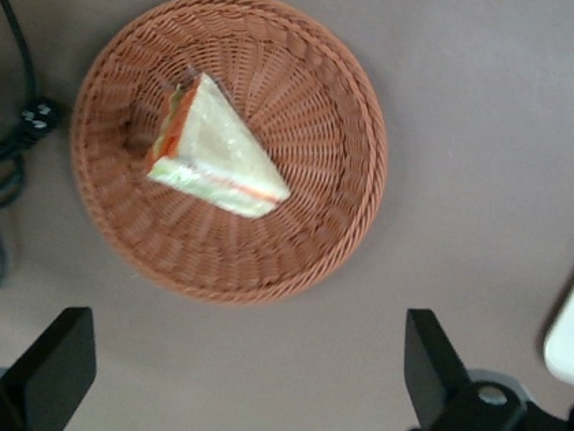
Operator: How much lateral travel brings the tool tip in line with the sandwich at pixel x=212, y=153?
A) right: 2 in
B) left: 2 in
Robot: B
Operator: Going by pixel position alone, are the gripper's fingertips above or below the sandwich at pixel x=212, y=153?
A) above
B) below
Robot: B
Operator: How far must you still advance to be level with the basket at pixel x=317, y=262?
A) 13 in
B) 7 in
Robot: A
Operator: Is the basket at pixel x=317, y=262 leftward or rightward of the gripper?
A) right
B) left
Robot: A
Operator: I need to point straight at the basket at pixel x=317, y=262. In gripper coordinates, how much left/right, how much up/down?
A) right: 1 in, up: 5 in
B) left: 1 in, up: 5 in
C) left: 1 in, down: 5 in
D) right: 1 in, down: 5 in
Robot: D
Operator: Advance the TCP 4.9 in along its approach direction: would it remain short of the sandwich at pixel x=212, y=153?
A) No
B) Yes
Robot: B
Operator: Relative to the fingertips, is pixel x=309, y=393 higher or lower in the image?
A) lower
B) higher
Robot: A
